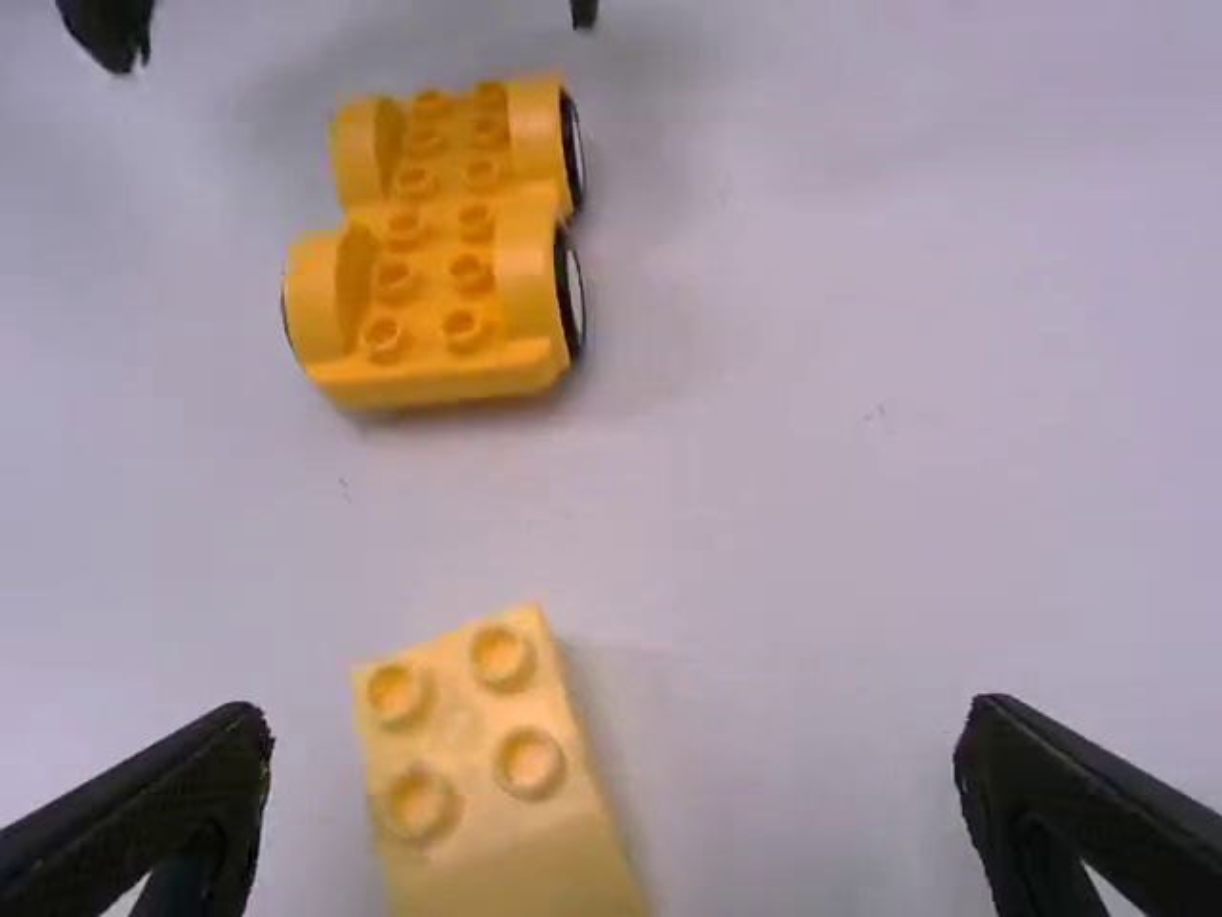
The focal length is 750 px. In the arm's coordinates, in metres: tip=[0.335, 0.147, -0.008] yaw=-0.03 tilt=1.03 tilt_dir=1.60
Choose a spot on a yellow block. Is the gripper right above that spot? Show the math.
Yellow block: at (501, 814)
Where the gripper would land: (640, 788)
Error right in the picture: about -0.017 m
Error up in the picture: about -0.007 m
Picture right, in the arm's axes = (cos(yaw), sin(yaw)) = (cos(-0.03), sin(-0.03)) = (1.000, -0.030)
Picture up, in the arm's axes = (-sin(yaw), cos(yaw)) = (0.030, 1.000)
Move = error right * picture right + error up * picture up = -0.017 * (1.000, -0.030) + (-0.007) * (0.030, 1.000) = (-0.017, -0.006) m
Target = tip + move = (0.335, 0.147) + (-0.017, -0.006) = (0.318, 0.141) m
Distance to move = sqrt((-0.017)^2 + (-0.006)^2) = 0.018 m
Lined up (within 0.02 m)? 0.018 < 0.02, so yes
